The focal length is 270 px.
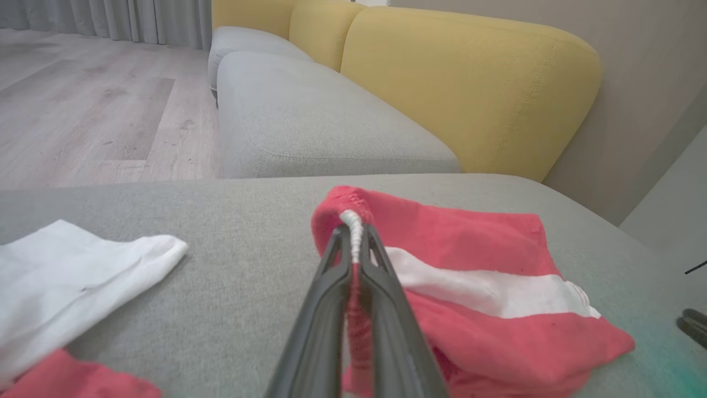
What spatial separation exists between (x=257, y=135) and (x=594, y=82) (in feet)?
2.75

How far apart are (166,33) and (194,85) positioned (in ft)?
4.93

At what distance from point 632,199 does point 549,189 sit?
0.41m

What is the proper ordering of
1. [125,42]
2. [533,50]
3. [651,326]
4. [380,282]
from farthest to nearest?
1. [125,42]
2. [533,50]
3. [651,326]
4. [380,282]

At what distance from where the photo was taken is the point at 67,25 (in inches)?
89.22

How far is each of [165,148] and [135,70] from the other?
1.25 meters

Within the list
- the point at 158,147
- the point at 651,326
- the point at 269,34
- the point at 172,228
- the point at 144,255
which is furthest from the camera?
the point at 269,34

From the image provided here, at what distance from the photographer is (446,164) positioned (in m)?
0.69

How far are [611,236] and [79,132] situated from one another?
168.5 cm

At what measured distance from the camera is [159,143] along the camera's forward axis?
1.10 meters

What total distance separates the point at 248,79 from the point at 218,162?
1.319 feet

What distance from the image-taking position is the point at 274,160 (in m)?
0.50

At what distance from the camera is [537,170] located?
0.79m

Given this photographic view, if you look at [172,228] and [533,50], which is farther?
[533,50]

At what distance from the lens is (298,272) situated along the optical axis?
0.22 metres

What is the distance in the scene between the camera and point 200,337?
161mm

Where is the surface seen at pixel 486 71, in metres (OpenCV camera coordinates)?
(0.347, -0.367, 0.697)

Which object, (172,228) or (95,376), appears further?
(172,228)

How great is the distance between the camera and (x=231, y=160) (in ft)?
1.88

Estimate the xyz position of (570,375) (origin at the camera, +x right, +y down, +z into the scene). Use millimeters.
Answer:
(146, 112, 175)

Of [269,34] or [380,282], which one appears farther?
[269,34]

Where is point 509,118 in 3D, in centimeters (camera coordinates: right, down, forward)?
(38.8, -23.0, 66.4)

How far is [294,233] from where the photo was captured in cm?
25.7
